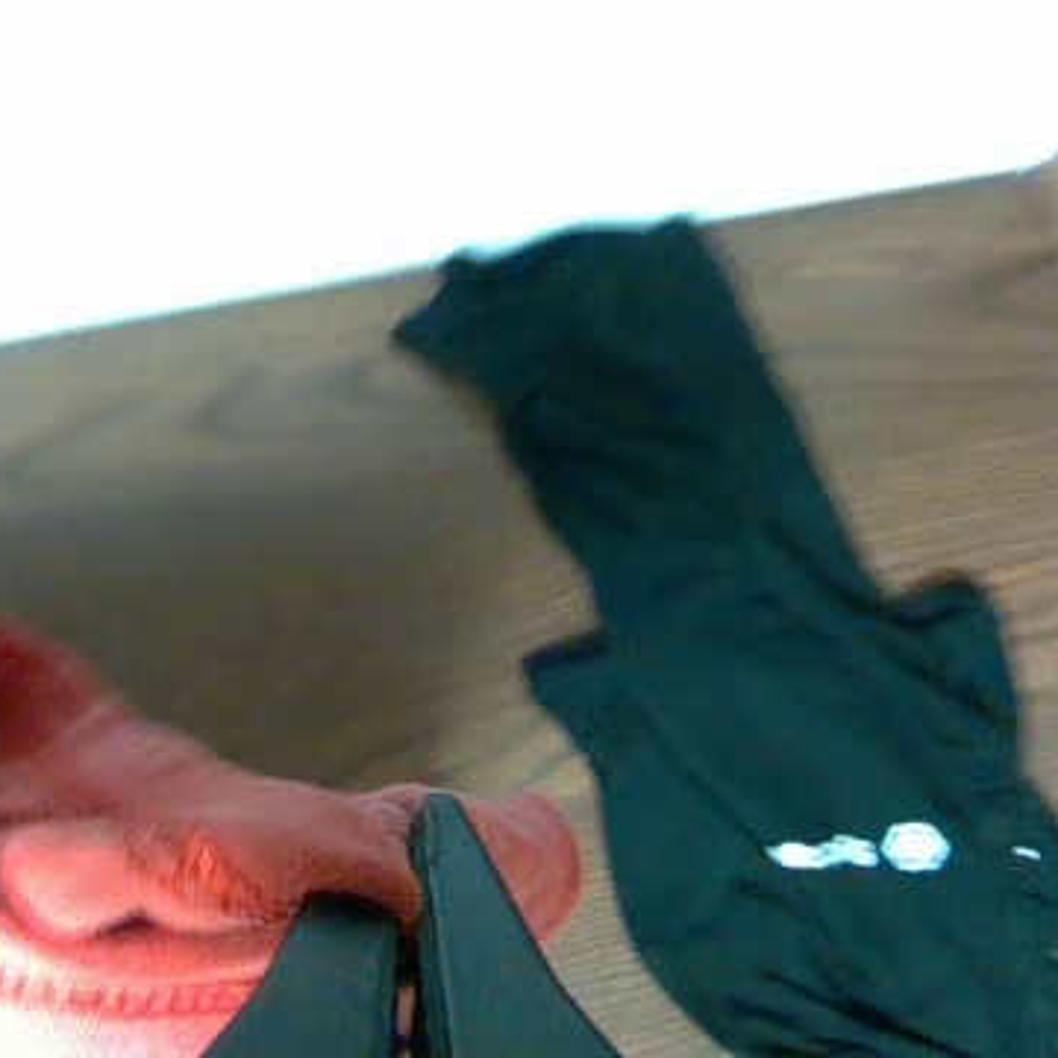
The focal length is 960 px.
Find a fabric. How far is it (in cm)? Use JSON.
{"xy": [865, 906], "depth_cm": 45.2}
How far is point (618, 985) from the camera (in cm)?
46.8
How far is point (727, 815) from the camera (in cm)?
47.3
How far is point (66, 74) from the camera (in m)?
0.459
